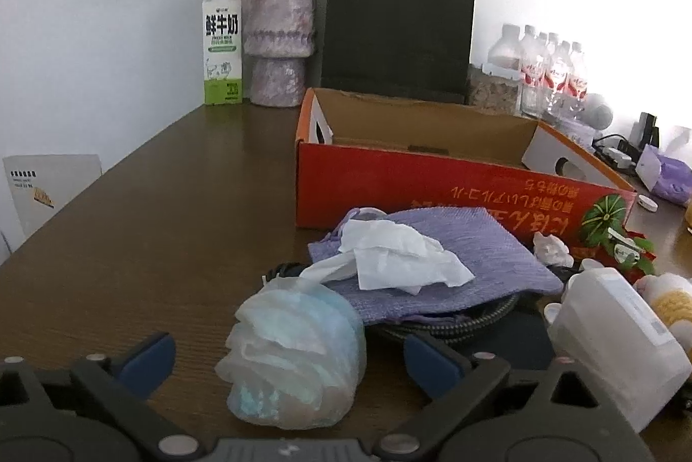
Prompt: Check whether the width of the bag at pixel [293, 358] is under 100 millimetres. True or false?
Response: True

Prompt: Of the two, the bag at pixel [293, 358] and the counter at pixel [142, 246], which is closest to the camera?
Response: The bag

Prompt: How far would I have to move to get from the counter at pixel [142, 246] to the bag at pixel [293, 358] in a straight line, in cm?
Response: ~19.2 centimetres

